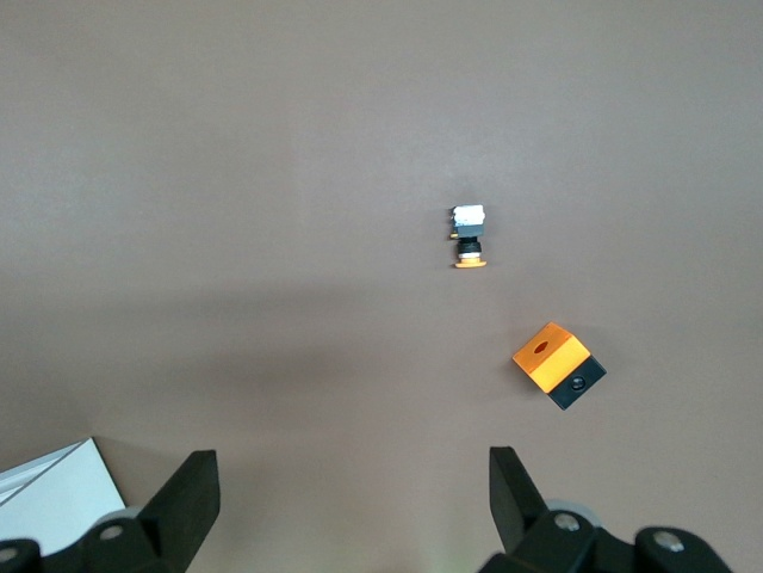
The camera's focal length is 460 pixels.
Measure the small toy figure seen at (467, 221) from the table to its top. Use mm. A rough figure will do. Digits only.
30

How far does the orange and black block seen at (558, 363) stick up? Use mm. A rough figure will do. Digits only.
74

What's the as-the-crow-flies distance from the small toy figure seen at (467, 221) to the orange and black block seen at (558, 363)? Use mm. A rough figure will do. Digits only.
200

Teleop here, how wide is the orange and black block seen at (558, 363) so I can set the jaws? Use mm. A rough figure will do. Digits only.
91

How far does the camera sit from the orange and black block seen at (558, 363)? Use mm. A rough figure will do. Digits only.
543

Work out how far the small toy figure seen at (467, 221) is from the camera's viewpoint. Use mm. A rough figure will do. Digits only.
564

